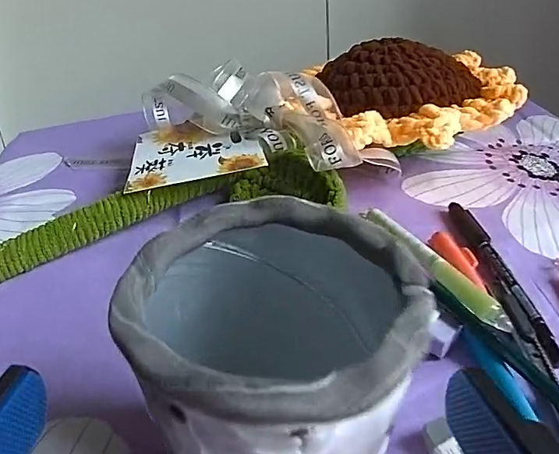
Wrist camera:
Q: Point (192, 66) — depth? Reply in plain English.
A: Maybe 25.9 in.
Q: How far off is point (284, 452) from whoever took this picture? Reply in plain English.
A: Roughly 3.4 in from the viewpoint.
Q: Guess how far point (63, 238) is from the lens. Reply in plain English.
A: Roughly 10.6 in.
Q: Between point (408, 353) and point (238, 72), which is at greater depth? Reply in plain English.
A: That would be point (238, 72).
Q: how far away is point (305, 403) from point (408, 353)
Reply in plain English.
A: Around 0.9 in, point to point.
